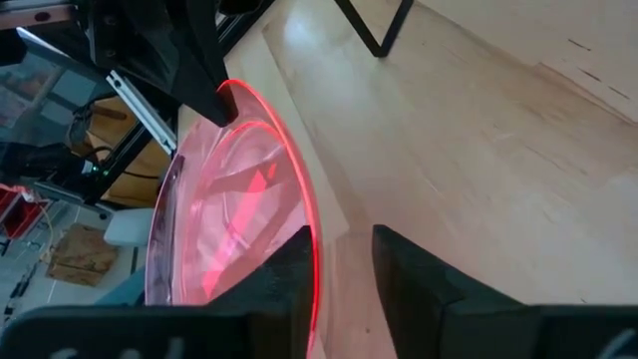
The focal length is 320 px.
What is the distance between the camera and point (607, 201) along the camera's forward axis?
0.13 m

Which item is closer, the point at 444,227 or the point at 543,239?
the point at 543,239

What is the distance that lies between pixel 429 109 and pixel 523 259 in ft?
0.36

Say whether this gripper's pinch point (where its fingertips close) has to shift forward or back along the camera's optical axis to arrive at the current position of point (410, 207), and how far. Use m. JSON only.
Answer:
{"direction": "forward", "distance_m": 0.082}

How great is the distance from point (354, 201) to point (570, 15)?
0.16 metres

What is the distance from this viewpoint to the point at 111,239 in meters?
0.84

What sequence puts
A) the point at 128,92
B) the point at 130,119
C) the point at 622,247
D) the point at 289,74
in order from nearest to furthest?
1. the point at 622,247
2. the point at 289,74
3. the point at 128,92
4. the point at 130,119

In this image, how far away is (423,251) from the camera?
8.3cm

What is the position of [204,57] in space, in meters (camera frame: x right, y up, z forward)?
(-0.061, 0.067, 0.174)

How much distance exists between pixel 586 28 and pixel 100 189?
0.73 meters

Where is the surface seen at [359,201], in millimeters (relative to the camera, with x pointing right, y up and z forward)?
(29, -14, 217)

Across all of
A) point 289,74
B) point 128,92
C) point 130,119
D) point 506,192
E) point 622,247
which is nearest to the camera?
point 622,247

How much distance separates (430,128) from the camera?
206mm

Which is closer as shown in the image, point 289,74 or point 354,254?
point 354,254

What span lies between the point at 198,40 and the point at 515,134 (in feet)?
0.58

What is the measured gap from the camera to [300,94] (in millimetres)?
323

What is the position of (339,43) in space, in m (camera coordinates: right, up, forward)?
(0.023, 0.136, 0.318)

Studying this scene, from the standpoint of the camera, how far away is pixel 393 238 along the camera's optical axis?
93mm

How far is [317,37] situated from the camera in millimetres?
353

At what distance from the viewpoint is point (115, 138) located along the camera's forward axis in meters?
0.92

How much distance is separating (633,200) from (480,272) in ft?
0.21

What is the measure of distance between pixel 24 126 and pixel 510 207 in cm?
285.9

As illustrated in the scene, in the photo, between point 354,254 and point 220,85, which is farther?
point 354,254

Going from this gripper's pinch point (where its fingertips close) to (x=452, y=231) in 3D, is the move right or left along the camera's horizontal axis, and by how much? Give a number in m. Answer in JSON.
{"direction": "right", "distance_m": 0.061}

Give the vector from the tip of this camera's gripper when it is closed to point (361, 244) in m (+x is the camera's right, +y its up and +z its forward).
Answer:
(0.017, -0.021, 0.092)

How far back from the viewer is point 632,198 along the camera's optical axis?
0.13 m

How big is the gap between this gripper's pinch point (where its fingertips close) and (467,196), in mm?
94
